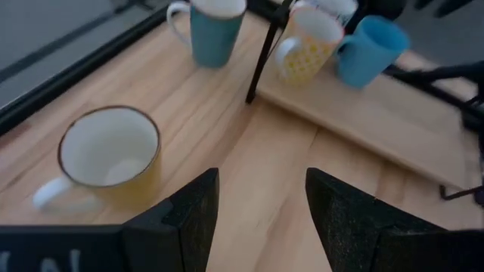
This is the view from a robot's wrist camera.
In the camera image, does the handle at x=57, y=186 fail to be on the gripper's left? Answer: no
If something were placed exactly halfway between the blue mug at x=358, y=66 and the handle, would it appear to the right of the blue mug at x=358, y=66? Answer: no
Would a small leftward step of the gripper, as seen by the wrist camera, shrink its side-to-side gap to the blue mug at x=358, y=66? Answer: no
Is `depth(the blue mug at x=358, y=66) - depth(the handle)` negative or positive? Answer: positive
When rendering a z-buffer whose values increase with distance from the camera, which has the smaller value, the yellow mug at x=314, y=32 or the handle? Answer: the handle
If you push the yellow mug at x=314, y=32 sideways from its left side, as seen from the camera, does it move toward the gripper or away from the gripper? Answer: away from the gripper
